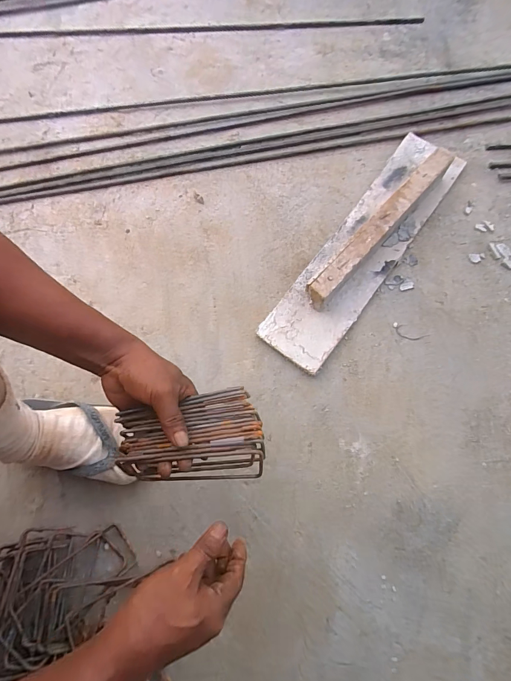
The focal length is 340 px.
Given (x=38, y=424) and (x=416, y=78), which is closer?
(x=38, y=424)

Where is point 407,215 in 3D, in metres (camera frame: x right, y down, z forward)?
(0.298, -0.246, 0.670)

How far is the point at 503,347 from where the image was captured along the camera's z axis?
1.992 ft

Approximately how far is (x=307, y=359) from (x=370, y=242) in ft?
0.760

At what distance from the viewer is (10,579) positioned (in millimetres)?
485

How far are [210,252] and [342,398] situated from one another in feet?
1.237

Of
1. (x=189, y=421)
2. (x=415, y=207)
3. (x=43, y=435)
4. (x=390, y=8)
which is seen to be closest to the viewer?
(x=189, y=421)

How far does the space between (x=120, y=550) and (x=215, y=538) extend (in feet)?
0.946

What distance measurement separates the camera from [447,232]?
67.6 cm

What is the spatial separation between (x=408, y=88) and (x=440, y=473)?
2.755 feet

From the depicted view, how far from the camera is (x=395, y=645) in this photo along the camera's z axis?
48.1 cm

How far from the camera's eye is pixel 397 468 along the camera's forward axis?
549 millimetres

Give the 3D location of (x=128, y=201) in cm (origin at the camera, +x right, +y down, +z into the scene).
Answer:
(-27.1, -29.7, 73.1)

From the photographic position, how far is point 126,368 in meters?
0.348

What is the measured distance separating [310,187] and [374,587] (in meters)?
0.727

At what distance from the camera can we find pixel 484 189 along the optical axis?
0.708 meters

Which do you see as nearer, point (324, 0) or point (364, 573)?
point (364, 573)

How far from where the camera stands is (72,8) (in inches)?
38.41

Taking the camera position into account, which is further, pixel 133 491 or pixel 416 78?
pixel 416 78

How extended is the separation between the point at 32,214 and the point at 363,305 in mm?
717

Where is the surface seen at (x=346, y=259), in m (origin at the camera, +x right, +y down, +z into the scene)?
(0.155, -0.139, 0.582)

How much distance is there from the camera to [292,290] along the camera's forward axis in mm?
630

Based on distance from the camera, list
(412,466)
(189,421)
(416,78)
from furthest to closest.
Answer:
(416,78) → (412,466) → (189,421)
